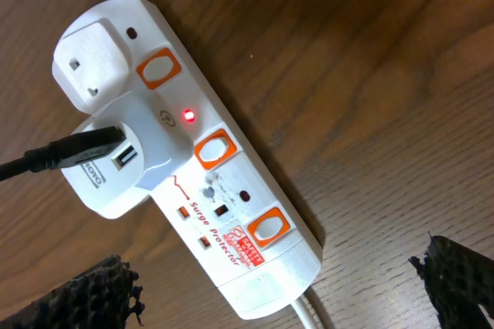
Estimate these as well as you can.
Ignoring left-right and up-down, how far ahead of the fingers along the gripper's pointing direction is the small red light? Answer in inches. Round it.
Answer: Around 3 inches.
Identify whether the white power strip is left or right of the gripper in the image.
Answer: Left.
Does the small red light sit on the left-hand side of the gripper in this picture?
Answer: Yep.
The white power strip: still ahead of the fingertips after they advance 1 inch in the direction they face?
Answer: Yep.
